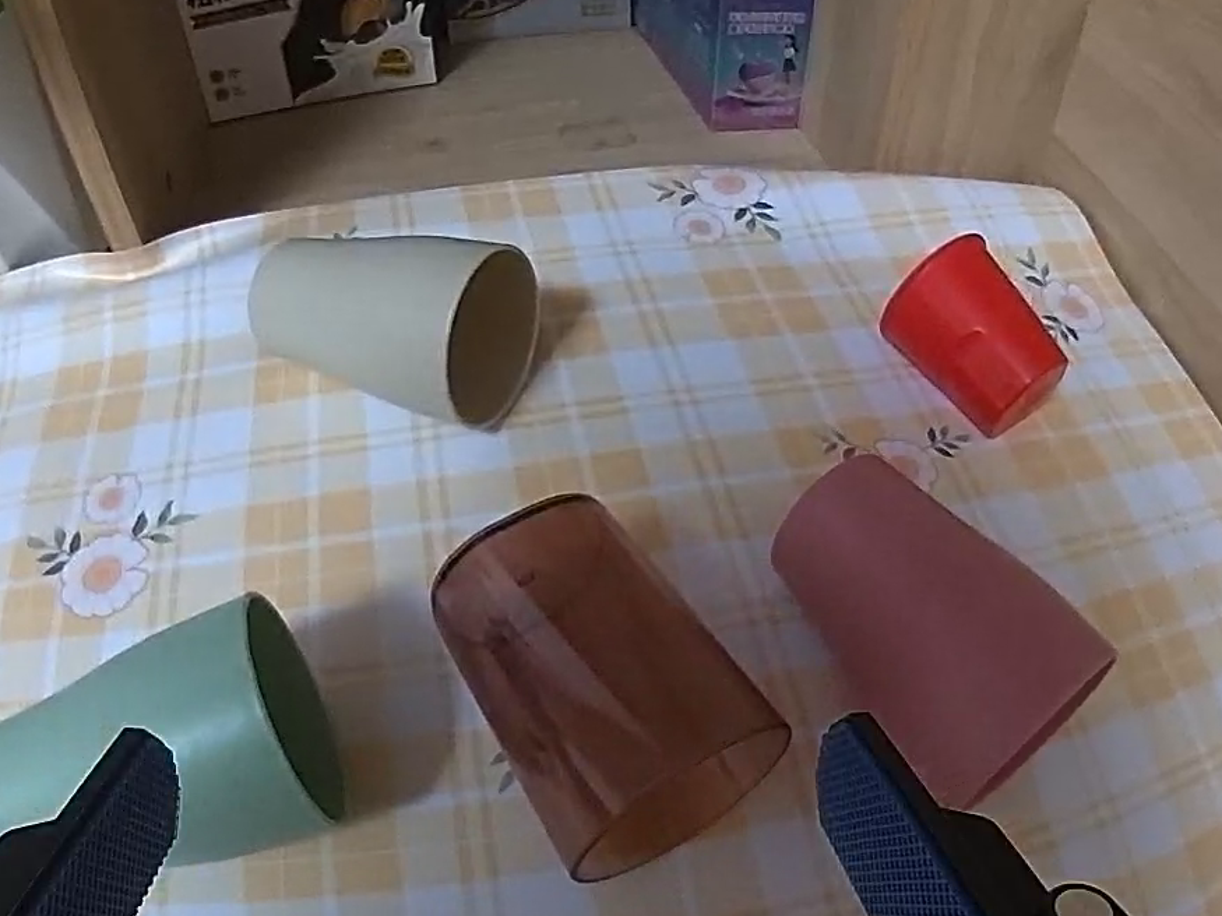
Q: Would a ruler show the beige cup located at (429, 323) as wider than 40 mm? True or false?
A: true
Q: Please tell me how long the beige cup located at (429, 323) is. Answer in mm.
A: roughly 117 mm
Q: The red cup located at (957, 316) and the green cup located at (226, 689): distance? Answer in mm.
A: roughly 295 mm
